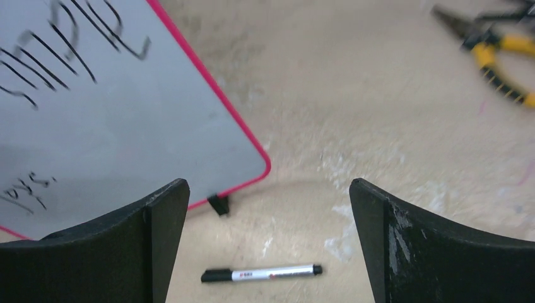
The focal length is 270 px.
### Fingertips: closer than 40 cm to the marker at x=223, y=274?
Yes

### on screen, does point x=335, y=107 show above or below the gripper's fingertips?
Above

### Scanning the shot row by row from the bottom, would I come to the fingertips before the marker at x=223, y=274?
No

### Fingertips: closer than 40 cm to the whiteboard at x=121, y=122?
Yes

